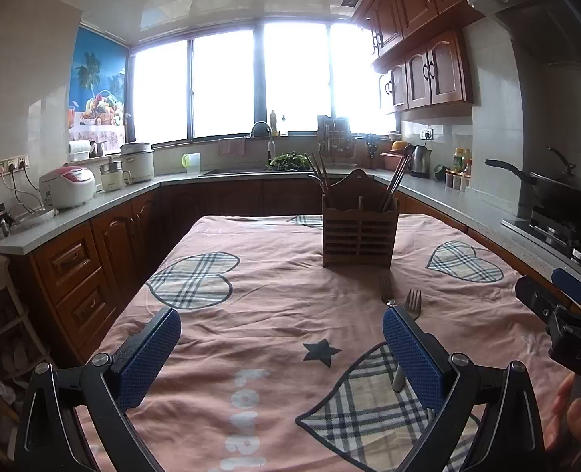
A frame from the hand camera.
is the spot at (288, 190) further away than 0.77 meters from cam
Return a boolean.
True

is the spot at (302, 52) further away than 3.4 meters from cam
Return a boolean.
False

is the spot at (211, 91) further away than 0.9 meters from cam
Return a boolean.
True

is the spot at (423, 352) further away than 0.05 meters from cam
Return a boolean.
True

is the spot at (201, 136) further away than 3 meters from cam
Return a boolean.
False

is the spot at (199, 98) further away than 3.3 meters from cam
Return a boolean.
False

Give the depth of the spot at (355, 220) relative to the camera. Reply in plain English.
The distance from the camera to the spot at (355, 220) comes out to 0.45 meters.

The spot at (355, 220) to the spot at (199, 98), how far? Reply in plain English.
From the spot at (355, 220) to the spot at (199, 98) it is 2.23 meters.

